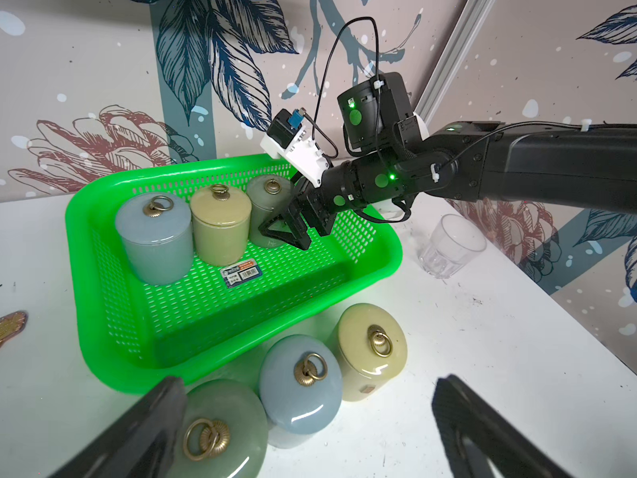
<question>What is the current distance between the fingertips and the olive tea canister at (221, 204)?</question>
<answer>My estimate: 11.5 in.</answer>
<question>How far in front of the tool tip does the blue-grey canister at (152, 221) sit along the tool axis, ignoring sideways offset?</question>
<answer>About 8.6 in along the axis.</answer>
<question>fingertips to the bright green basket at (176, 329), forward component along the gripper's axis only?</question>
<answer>Close to 7.1 in.</answer>
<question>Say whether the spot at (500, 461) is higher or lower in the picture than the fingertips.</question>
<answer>The spot at (500, 461) is lower in the picture.</answer>
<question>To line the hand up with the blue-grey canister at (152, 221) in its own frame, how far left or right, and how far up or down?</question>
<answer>The in-plane displacement from the gripper axis to the blue-grey canister at (152, 221) amounts to 7.1 in left and 1.5 in down.</answer>
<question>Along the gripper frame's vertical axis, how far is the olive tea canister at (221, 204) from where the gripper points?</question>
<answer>In the gripper's frame, the vertical correction needed to align with the olive tea canister at (221, 204) is 1.5 in down.</answer>
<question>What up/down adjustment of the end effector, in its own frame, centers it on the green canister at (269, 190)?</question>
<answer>The up/down offset of the green canister at (269, 190) from the tool axis, in the tool frame, is 1.4 in down.</answer>
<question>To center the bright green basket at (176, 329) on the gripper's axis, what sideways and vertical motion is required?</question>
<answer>It's 6.5 in left and 6.2 in down in the gripper's frame.</answer>
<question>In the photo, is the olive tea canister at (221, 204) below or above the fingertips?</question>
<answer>The olive tea canister at (221, 204) appears above the fingertips in the photo.</answer>
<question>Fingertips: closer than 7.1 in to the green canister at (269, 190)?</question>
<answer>no</answer>
